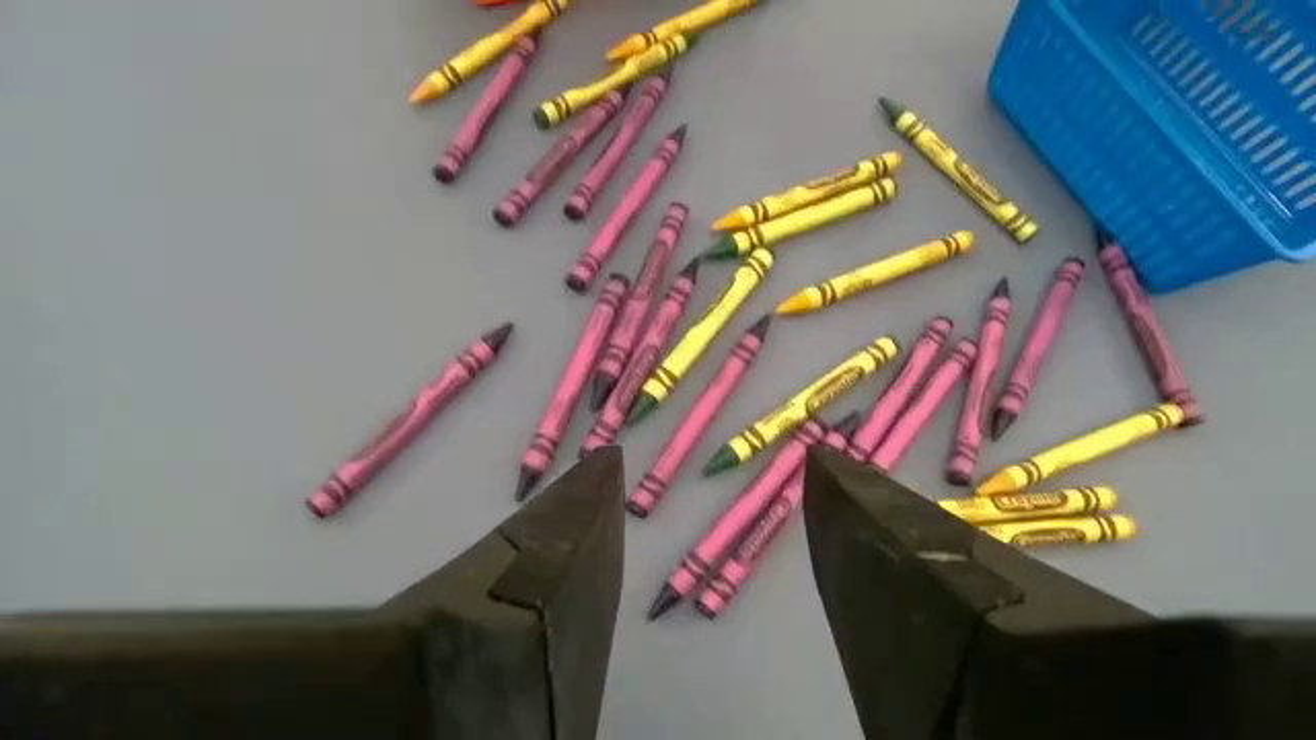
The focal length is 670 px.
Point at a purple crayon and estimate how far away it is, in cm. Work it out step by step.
Position in the image: (354, 473)
Edge pixels: (313, 512), (512, 325)
Size in the image = sqrt((512 - 313)^2 + (512 - 325)^2) = 273 px
Actual size: about 9.2 cm
Distance from the camera = focal length * actual size / size in the image = 670 * 9.2 / 273 = 22.6 cm
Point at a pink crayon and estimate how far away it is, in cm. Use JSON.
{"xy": [665, 155], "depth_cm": 28.1}
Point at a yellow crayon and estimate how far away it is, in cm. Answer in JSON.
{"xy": [1148, 422], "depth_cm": 25.4}
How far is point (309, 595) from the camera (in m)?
0.215
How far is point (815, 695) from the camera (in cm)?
21.6
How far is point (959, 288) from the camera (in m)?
0.277
